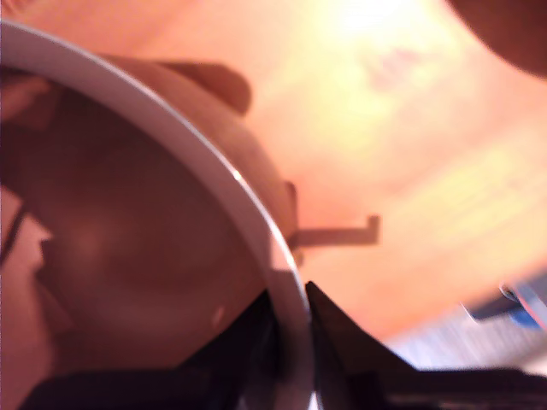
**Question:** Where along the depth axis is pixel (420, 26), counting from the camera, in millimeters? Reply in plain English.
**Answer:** The range from the camera to pixel (420, 26) is 167 millimeters.

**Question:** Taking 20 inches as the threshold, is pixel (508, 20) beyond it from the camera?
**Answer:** no

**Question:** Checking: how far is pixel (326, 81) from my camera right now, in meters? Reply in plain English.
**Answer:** Pixel (326, 81) is at a depth of 0.176 meters.

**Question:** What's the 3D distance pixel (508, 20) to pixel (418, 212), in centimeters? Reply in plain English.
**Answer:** Measured in 3D, the distance from pixel (508, 20) to pixel (418, 212) is 9.3 centimeters.

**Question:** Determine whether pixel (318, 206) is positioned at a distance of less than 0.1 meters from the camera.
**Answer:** no

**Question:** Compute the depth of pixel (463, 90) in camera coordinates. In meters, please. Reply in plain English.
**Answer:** Measured from the camera, pixel (463, 90) is 0.176 meters away.

